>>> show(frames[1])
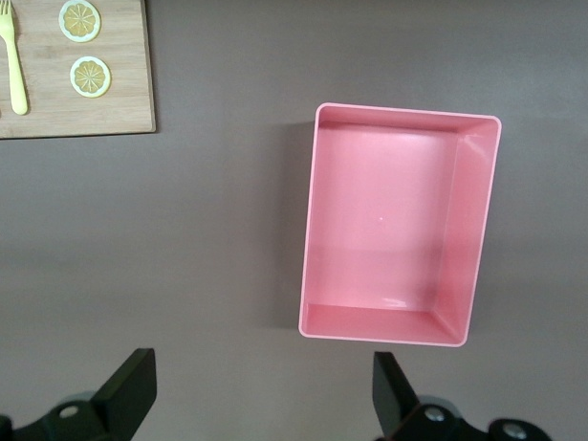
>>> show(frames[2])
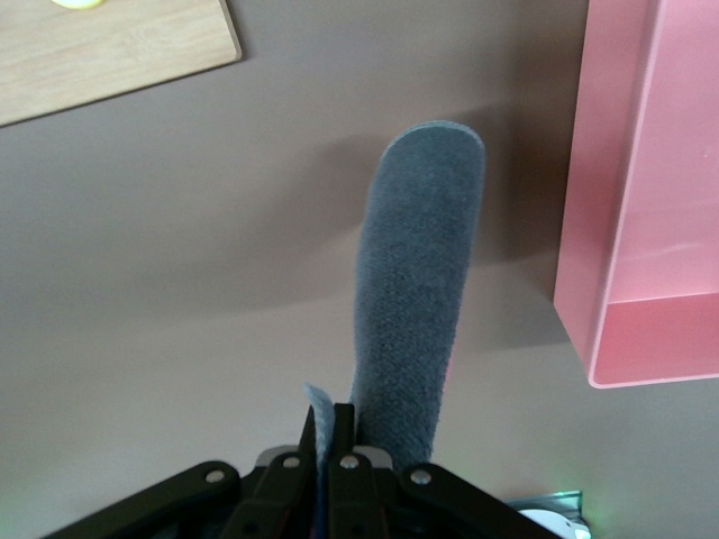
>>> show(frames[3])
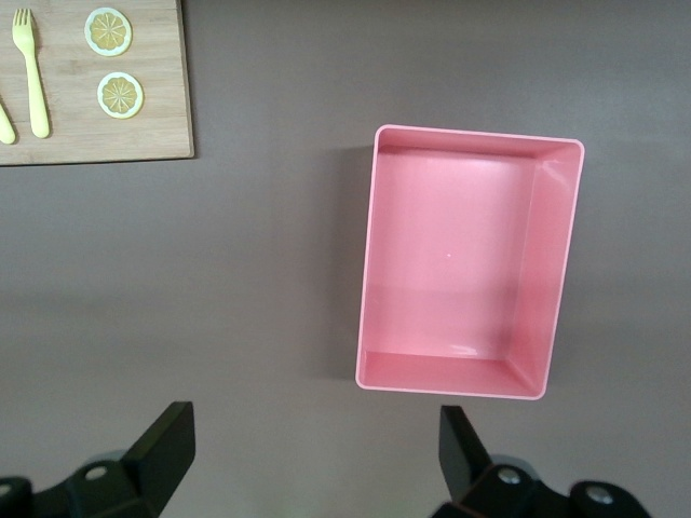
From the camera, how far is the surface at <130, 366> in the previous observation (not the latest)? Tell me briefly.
47.1 centimetres, roughly.

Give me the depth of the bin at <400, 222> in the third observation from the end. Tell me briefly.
That's 59.4 centimetres.

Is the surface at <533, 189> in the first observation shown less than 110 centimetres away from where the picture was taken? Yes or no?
yes

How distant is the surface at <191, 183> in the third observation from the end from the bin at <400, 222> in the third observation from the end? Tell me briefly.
About 33.9 centimetres.

